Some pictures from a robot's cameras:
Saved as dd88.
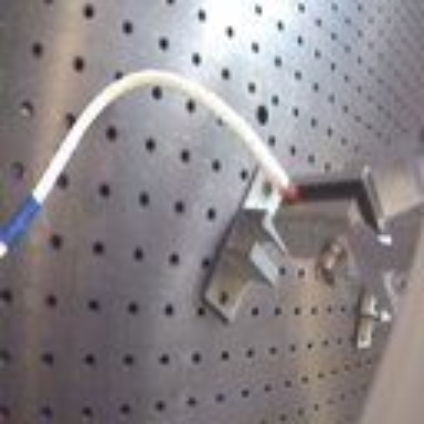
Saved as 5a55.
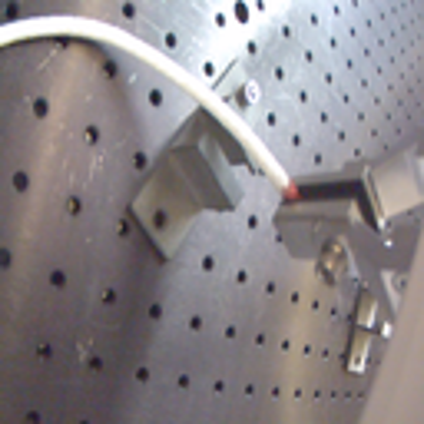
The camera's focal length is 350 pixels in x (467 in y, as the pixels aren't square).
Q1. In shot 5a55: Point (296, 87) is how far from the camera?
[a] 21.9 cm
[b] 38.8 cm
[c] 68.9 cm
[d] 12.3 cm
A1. [a]

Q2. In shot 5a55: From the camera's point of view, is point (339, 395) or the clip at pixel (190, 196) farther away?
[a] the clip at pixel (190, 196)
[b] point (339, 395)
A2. [b]

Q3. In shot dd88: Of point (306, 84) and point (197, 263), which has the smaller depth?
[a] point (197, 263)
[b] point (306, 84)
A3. [a]

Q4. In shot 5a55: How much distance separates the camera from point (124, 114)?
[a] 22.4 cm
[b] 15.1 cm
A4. [b]

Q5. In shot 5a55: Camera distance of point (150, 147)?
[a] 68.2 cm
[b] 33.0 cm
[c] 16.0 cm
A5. [c]

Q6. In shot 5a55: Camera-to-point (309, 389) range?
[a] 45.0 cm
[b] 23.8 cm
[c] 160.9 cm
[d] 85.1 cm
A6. [b]

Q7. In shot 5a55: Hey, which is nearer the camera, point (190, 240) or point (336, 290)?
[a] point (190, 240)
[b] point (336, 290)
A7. [a]

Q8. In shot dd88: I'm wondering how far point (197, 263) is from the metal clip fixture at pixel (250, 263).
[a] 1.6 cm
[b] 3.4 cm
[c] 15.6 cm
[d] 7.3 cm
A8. [b]

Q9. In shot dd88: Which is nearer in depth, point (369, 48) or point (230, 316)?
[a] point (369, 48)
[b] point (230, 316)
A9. [b]

